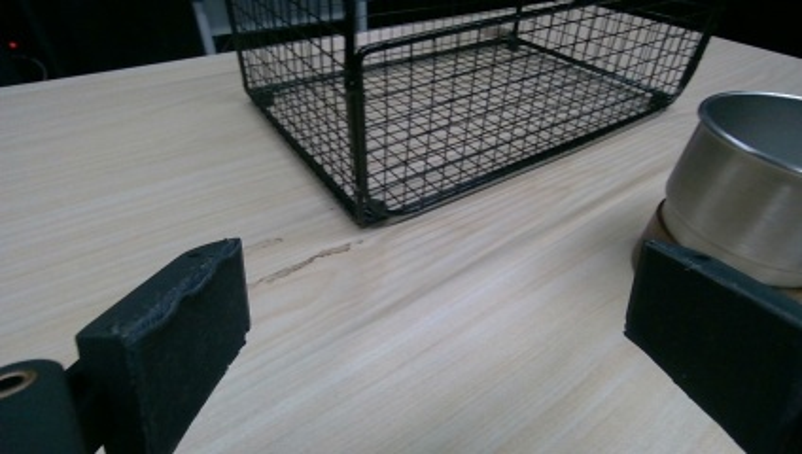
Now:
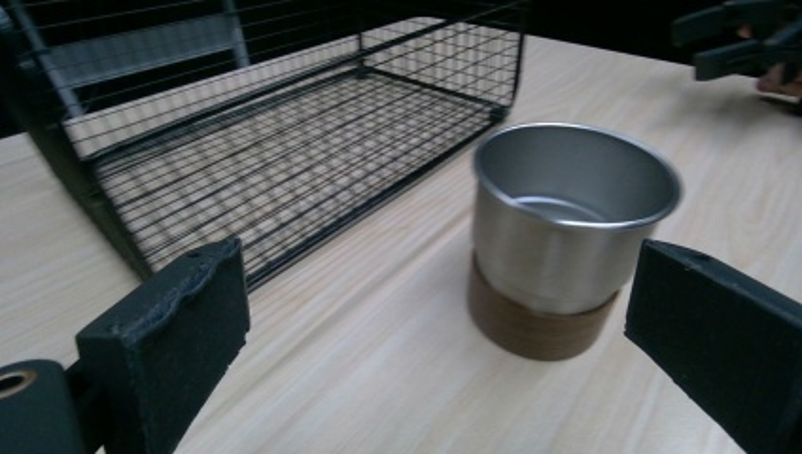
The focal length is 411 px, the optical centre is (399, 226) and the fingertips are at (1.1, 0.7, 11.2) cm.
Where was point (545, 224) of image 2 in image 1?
[786, 172]
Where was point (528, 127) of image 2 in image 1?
[753, 95]
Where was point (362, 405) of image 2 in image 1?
[532, 328]
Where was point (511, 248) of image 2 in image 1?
[725, 200]
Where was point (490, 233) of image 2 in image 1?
[704, 182]
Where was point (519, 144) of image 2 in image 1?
[742, 109]
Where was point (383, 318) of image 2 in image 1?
[548, 260]
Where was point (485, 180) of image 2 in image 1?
[716, 127]
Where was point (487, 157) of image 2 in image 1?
[714, 112]
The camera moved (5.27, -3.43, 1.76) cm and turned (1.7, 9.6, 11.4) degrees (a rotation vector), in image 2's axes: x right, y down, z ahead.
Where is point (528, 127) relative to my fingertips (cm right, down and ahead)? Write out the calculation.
In image 1: (753, 95)
Lens distortion: small
With the camera's turn undone = (753, 95) rotated by (-1.7, -9.6, -11.4) degrees = (619, 69)
Disparity in x = 619 - 528 = 91 px
Pixels from centre = 619 - 399 = 220 px
Depth = (focal length · move right - pixels from centre · move ahead) / disparity = (411 · 5.27 - 220 · 1.76) / 91 = (2165.97 - 387.2) / 91 = 1778.77 / 91 = 19.5 cm
Right of the camera = (x - centre x) · depth / focal length = (528 - 399) · 19.5 / 411 = 6.1 cm
Down from the camera = (y - centre y) · depth / focal length = (127 - 226) · 19.5 / 411 = -4.7 cm
Offset = (right, down, depth) - fingertips = (6.1, -4.7, 19.5) - (1.1, 0.7, 11.2) = (5.0, -5.4, 8.3) cm
Would the fingertips close on that exact spot? no
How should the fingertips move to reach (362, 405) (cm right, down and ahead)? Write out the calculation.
In image 1: (532, 328)
Lens distortion: small
With the camera's turn undone = (532, 328) rotated by (-1.7, -9.6, -11.4) degrees = (478, 316)
Disparity in x = 478 - 362 = 116 px
Pixels from centre = 478 - 399 = 79 px
Depth = (focal length · move right - pixels from centre · move ahead) / disparity = (411 · 5.27 - 79 · 1.76) / 116 = (2165.97 - 139.04) / 116 = 2026.93 / 116 = 17.5 cm
Right of the camera = (x - centre x) · depth / focal length = (362 - 399) · 17.5 / 411 = -1.6 cm
Down from the camera = (y - centre y) · depth / focal length = (405 - 226) · 17.5 / 411 = 7.6 cm
Offset = (right, down, depth) - fingertips = (-1.6, 7.6, 17.5) - (1.1, 0.7, 11.2) = (-2.7, 6.9, 6.3) cm
Would the fingertips close on that exact spot? no
